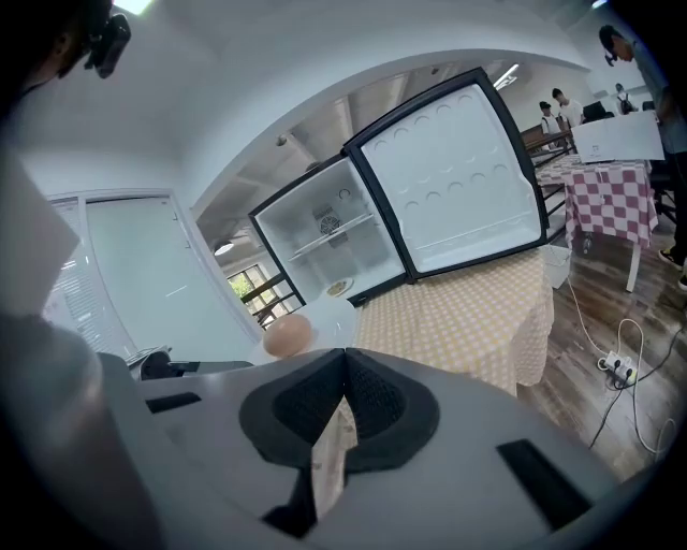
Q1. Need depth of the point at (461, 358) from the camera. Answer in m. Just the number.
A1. 0.224

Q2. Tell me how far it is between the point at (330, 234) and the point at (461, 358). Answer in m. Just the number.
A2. 0.521

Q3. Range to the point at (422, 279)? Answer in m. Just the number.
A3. 0.514

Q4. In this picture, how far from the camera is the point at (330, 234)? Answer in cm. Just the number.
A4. 58.0

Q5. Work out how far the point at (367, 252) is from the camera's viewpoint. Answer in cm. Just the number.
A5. 73.4

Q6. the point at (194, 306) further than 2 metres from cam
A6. no

